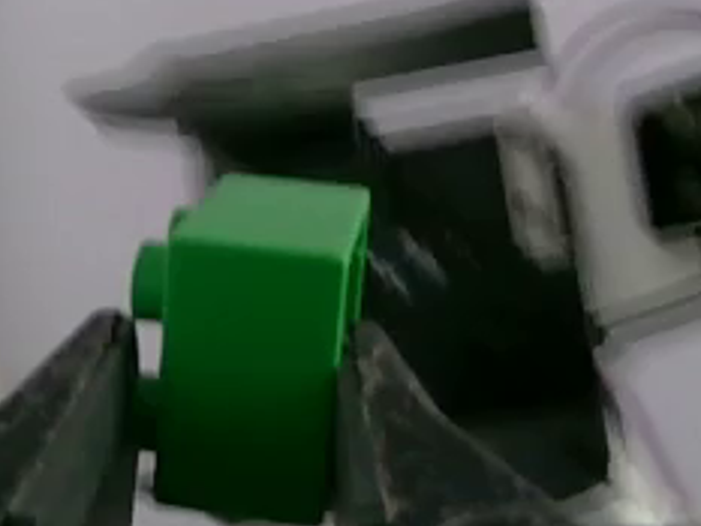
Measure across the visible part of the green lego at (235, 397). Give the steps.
Real span ≈ 4.2 cm
Endpoints: (223, 517), (258, 179)
Span in the image = √((258 − 223)² + (517 − 179)²) = 340 px
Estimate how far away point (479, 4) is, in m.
0.30
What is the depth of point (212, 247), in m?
0.13
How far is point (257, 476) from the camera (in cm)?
13.8
